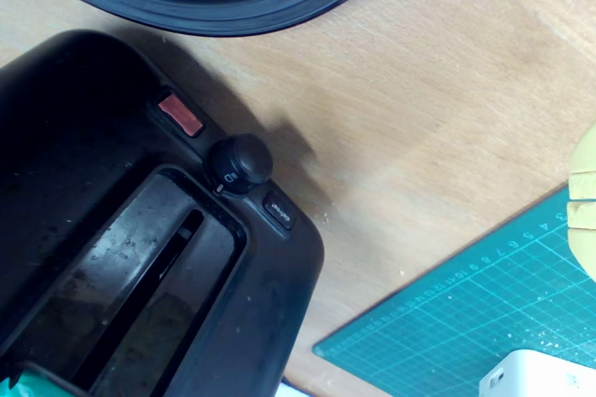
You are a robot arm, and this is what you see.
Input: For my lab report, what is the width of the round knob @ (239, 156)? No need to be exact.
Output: Looks like 4 cm.
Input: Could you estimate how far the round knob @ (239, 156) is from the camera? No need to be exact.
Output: About 27 cm from the camera.
